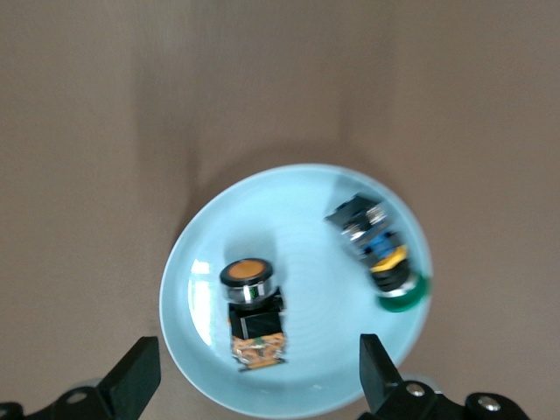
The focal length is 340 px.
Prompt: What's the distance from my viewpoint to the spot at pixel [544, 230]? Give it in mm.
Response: ~272 millimeters.

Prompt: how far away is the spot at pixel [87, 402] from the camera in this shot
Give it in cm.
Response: ~10.1 centimeters.

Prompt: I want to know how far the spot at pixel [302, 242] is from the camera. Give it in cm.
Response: ~23.6 centimeters.

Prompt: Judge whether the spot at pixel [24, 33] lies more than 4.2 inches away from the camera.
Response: Yes.

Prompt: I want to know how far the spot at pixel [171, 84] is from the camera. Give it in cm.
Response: ~19.9 centimeters.

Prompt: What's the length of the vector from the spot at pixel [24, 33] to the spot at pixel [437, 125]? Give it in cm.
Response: ~25.4 centimeters.

